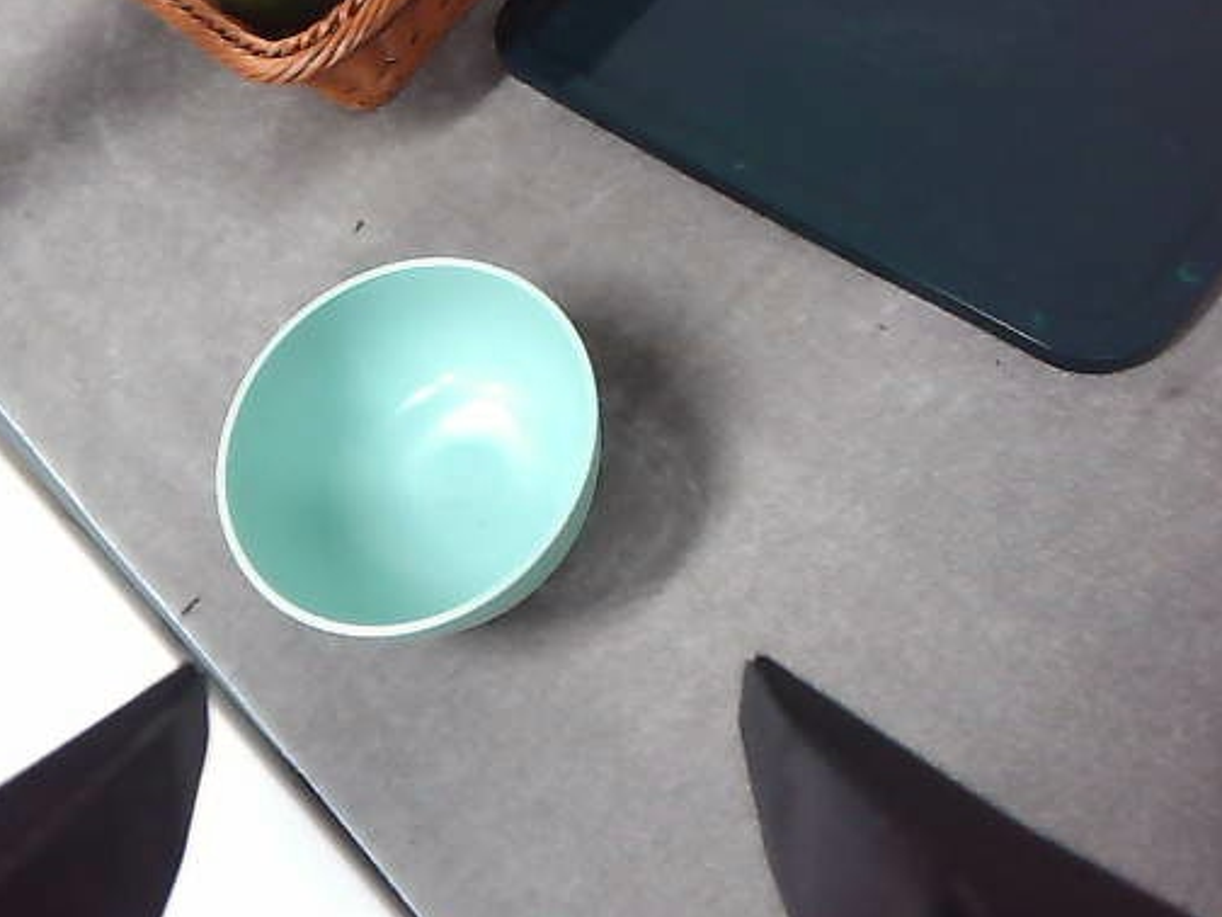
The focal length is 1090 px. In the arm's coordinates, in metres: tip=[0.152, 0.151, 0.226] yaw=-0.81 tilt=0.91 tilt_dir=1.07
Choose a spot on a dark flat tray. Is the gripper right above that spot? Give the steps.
Dark flat tray: at (888, 71)
Going straight down, the gripper lands at: (743, 878)
Error right in the image ~ 0.075 m
Error up in the image ~ 0.250 m
Image right, in the arm's axes = (cos(yaw), sin(yaw)) = (cos(-0.81), sin(-0.81)) = (0.689, -0.724)
Image up, in the arm's axes = (-sin(yaw), cos(yaw)) = (0.724, 0.689)
Move = error right * image right + error up * image up = 0.075 * (0.689, -0.724) + 0.250 * (0.724, 0.689) = (0.233, 0.118) m
Goal = tip + move = (0.152, 0.151) + (0.233, 0.118) = (0.385, 0.269) m
Distance to move = sqrt(0.233**2 + 0.118**2) = 0.261 m
Lined up (within 0.02 m)? 0.261 >= 0.02, so no
